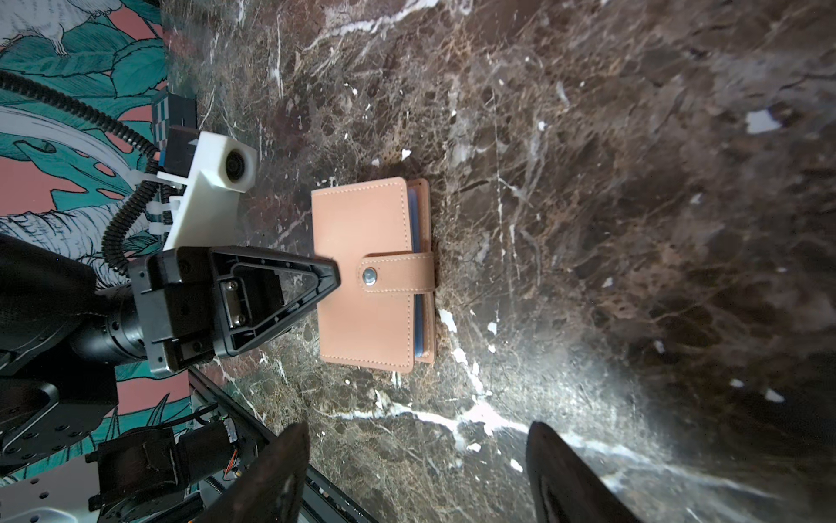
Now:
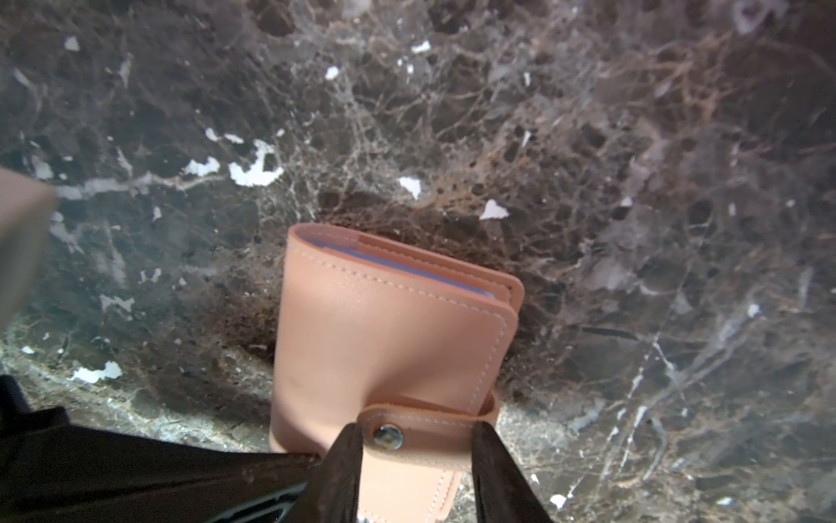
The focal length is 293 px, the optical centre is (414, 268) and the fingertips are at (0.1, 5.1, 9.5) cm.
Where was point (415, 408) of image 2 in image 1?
[380, 256]
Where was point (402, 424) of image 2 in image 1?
[375, 266]
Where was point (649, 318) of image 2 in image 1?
[489, 165]
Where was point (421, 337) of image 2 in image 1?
[369, 216]
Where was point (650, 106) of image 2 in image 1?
[446, 67]
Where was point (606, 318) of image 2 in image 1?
[468, 178]
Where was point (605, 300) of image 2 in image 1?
[464, 168]
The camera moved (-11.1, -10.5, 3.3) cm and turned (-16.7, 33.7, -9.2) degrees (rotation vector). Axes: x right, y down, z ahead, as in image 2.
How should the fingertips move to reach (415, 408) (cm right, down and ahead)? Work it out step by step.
In image 1: (380, 256)
Lens distortion: small
With the camera's turn undone = (380, 256) rotated by (16.7, -33.7, 9.2) degrees = (166, 120)
Parallax in y = 120 − 408 = -288 px
Pixels from centre = 120 − 268 = -148 px
Depth = (focal length × move down − pixels from centre × move ahead) / parallax = (293 × (-10.5) − (-148) × 3.3) / (-288) = (-3076.5 − (-488.4)) / (-288) = -2588.1 / (-288) = 9.0 cm
Right of the camera ≈ 0.0 cm
Down from the camera ≈ 4.0 cm
From the fingertips = (right, down, depth) − fingertips = (0.0, 4.0, 9.0) − (0.1, 5.1, 9.5) = (-0.1, -1.1, -0.5) cm
Is that point where the fingertips would close? maybe
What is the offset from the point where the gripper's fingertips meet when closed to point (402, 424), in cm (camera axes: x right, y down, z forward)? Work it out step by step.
In image 1: (375, 266)
Lens distortion: small
With the camera's turn undone = (375, 266) rotated by (16.7, -33.7, 9.2) degrees = (156, 133)
Parallax in y = 133 − 424 = -291 px
Pixels from centre = 133 − 268 = -135 px
Depth = (focal length × move down − pixels from centre × move ahead) / parallax = (293 × (-10.5) − (-135) × 3.3) / (-291) = (-3076.5 − (-445.5)) / (-291) = -2631 / (-291) = 9.0 cm
Right of the camera ≈ -0.4 cm
Down from the camera ≈ 4.5 cm
From the fingertips = (right, down, depth) − fingertips = (-0.4, 4.5, 9.0) − (0.1, 5.1, 9.5) = (-0.5, -0.6, -0.5) cm
Is that point where the fingertips would close? yes
